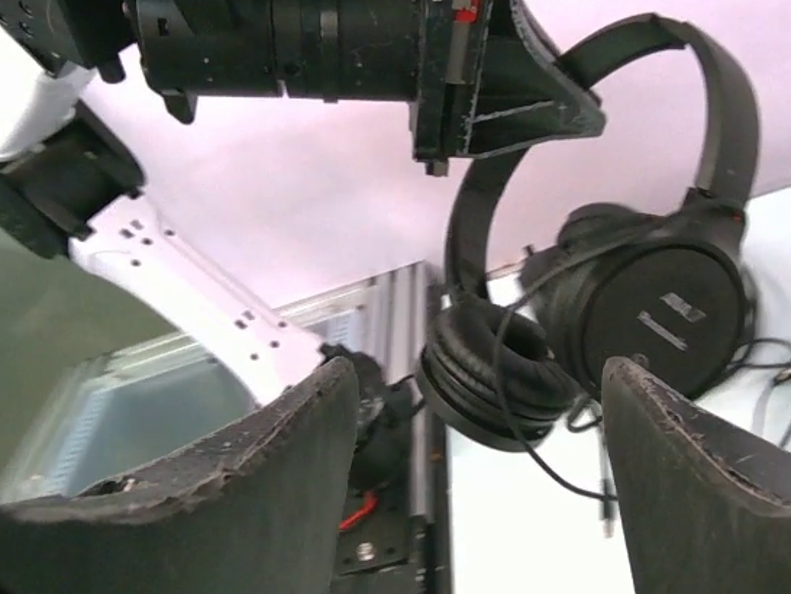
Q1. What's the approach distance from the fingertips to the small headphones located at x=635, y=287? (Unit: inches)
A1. It's 2.0in.

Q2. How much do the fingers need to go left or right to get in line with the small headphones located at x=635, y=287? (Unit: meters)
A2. Probably 0.051m to the right.

